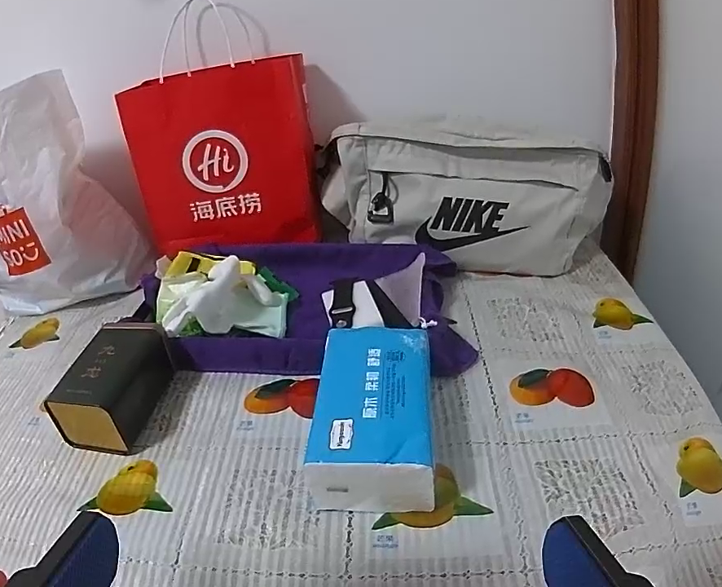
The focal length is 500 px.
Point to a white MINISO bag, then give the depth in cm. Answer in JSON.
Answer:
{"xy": [28, 210], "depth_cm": 52.2}

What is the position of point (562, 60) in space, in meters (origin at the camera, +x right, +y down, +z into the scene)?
(0.309, -0.367, 0.671)

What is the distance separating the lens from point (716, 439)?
36.5cm

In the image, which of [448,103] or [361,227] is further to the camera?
[448,103]

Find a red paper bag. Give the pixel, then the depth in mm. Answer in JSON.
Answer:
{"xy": [224, 161], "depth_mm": 608}

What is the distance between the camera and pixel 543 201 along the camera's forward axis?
58.7cm

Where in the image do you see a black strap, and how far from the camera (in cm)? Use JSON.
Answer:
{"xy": [340, 308], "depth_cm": 51.0}

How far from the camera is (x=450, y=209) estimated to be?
0.594m

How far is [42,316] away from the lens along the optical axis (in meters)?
0.625

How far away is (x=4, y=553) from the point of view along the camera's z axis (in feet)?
0.980

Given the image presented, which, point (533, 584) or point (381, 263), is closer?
point (533, 584)

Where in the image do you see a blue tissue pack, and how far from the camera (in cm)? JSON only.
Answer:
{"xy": [376, 416], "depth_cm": 34.5}

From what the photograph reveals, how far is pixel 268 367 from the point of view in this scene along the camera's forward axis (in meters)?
0.481

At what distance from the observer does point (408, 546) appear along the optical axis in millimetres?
312

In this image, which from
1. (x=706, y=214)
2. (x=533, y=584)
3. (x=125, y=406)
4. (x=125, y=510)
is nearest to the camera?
(x=533, y=584)

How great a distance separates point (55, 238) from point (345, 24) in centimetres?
48.2

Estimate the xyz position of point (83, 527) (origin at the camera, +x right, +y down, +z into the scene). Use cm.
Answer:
(-5.9, 4.8, 8.6)

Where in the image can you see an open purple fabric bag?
(322,271)

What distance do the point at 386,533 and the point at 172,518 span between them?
166 mm

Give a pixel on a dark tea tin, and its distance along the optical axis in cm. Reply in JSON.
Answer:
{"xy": [110, 395], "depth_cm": 38.0}

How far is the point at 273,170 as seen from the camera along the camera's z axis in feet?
2.040

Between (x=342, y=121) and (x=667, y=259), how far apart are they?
537mm

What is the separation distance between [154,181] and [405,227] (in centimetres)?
33.2
